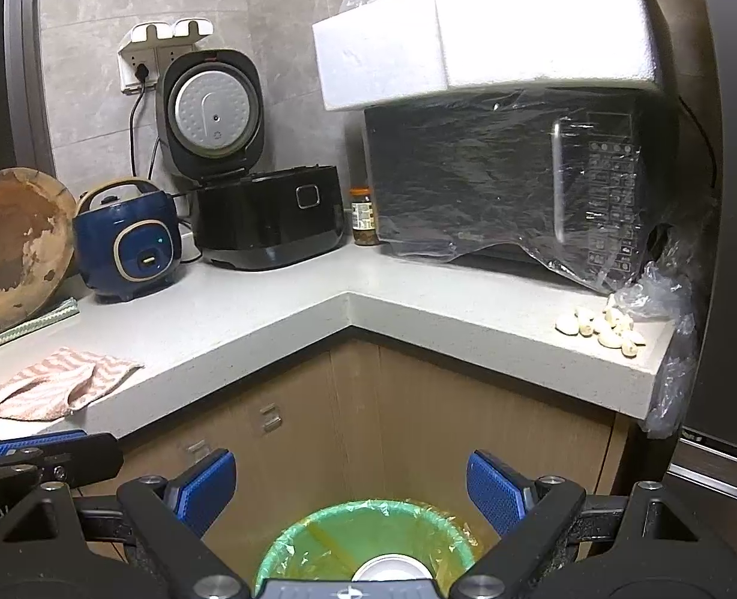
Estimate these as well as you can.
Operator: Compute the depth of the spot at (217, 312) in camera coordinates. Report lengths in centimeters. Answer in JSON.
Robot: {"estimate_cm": 62.3}
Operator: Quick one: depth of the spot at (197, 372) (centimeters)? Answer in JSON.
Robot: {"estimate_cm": 48.5}
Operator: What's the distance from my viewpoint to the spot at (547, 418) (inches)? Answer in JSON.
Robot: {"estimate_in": 18.2}
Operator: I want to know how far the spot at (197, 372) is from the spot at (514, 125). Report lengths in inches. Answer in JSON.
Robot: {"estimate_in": 19.2}
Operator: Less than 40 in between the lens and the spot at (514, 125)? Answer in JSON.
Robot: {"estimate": true}
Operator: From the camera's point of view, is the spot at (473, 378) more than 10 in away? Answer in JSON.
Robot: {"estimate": true}
